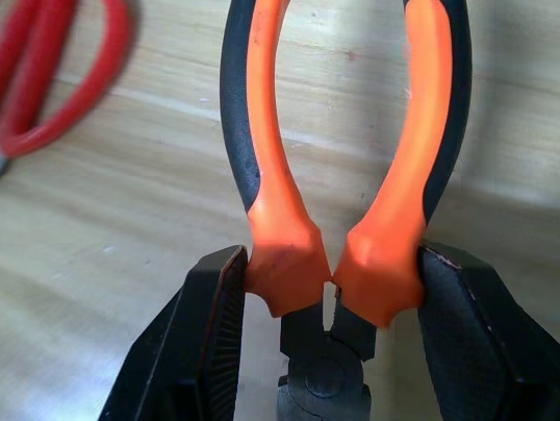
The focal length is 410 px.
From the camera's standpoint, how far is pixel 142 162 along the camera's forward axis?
15.5 centimetres

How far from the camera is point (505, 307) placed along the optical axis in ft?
0.217

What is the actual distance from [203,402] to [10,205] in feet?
0.471

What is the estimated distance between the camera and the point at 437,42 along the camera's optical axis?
0.275 feet

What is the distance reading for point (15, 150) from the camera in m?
0.162

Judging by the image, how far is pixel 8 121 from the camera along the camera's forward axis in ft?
0.537

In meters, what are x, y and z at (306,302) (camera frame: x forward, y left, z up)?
(0.087, -0.006, -0.020)

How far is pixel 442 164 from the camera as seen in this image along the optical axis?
0.270 ft

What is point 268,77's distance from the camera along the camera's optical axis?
0.289 ft

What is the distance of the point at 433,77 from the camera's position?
0.083 m

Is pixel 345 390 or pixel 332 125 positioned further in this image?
pixel 332 125

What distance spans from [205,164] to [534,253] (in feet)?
0.358

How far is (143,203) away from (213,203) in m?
0.028

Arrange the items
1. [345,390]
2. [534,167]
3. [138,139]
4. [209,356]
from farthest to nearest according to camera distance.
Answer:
[138,139]
[534,167]
[345,390]
[209,356]

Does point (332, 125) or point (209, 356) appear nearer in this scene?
point (209, 356)

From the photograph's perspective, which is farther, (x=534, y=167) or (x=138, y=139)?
(x=138, y=139)

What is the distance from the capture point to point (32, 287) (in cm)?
15.2

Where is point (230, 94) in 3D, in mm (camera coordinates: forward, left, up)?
(88, 10, 25)

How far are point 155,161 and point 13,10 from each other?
0.094 metres

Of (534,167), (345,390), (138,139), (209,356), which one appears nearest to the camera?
(209,356)

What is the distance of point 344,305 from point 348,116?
0.074 meters

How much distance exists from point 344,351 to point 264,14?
0.242 ft

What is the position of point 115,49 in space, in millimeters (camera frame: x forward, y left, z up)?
(162, 64, 62)
